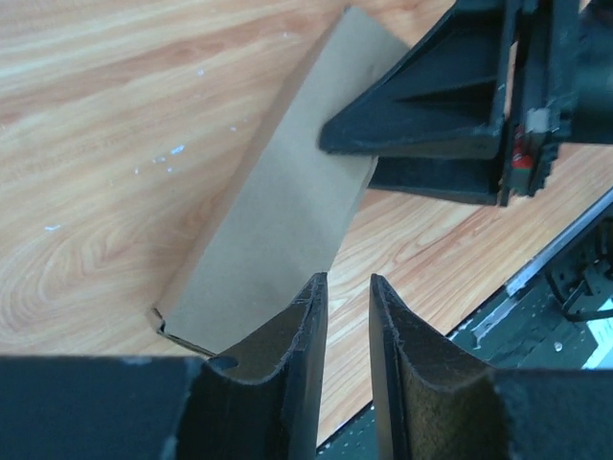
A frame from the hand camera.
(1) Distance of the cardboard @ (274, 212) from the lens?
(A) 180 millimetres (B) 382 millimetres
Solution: (A)
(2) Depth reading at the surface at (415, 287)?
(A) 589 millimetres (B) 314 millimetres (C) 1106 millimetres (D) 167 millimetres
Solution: (B)
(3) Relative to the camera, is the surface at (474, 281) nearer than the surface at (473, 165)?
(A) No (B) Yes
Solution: (A)
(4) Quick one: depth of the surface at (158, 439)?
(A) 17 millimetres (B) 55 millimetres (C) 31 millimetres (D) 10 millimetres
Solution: (C)
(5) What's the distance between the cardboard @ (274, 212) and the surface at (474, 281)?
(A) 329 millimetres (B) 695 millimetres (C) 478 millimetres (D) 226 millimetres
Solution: (D)
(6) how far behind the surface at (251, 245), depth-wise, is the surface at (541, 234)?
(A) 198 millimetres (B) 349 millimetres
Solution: (A)
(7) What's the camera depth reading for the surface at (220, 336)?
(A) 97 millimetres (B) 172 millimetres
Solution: (B)
